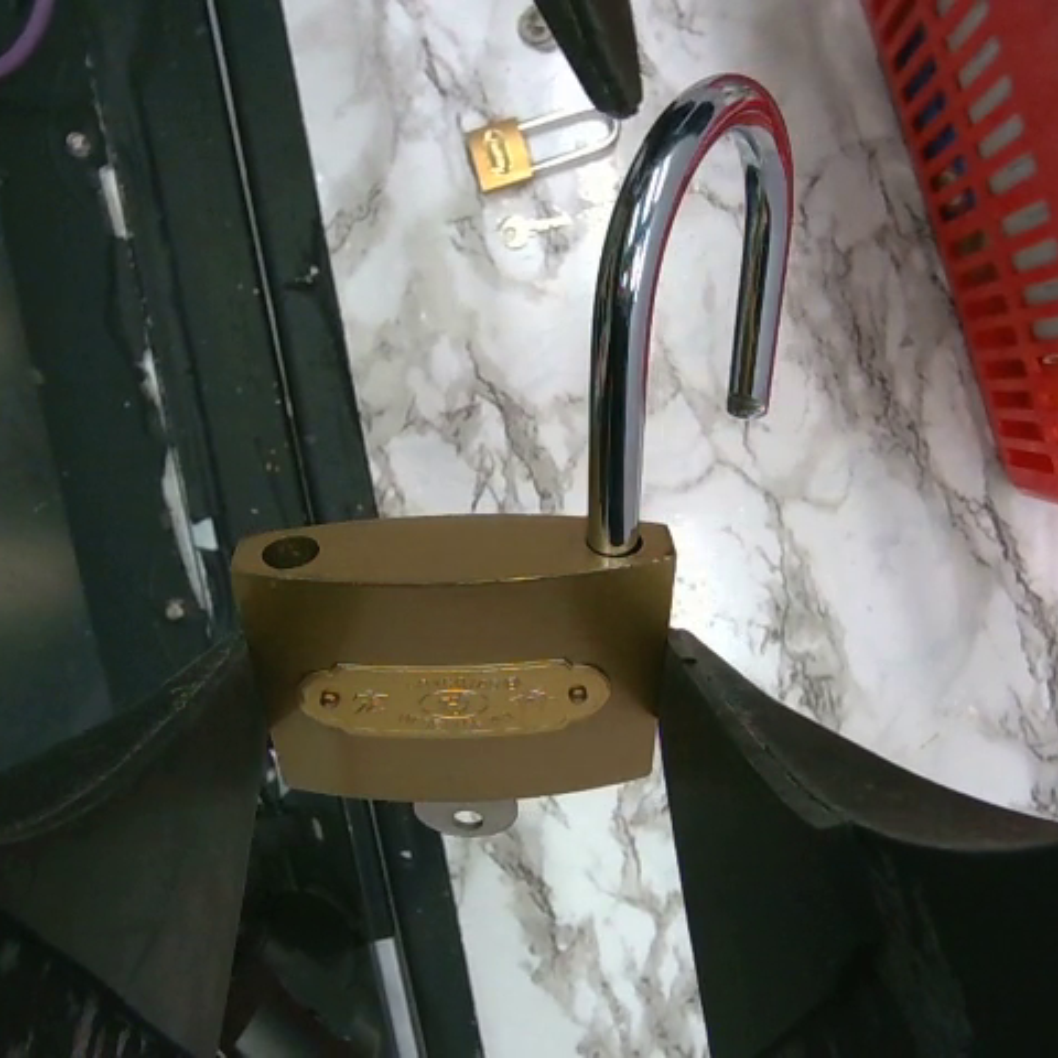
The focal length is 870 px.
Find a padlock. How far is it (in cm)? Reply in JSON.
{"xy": [503, 164], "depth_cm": 41.8}
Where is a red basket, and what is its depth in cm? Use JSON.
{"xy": [1052, 111], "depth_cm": 29.3}
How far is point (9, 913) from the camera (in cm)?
6.5
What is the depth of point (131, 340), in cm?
43.9
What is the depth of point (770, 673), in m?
0.44
